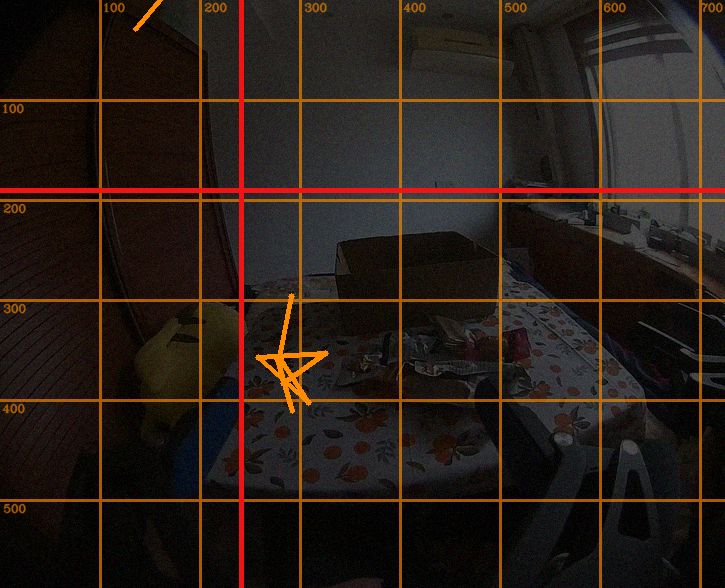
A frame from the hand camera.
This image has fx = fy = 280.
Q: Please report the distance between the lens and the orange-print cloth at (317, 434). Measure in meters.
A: approx. 0.31 m
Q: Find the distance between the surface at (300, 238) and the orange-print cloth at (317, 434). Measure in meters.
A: approx. 2.07 m
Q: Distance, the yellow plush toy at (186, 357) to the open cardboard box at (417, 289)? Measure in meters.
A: approx. 0.56 m
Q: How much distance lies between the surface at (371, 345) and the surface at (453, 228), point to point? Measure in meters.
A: approx. 2.02 m
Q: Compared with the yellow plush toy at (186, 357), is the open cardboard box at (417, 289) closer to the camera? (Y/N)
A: Y
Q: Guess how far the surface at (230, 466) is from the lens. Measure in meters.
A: approx. 0.26 m
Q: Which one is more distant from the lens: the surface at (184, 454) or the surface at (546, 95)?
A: the surface at (546, 95)
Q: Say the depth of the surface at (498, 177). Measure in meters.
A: approx. 2.02 m
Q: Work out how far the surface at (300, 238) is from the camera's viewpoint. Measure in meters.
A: approx. 2.22 m
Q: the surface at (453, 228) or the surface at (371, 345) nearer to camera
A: the surface at (371, 345)
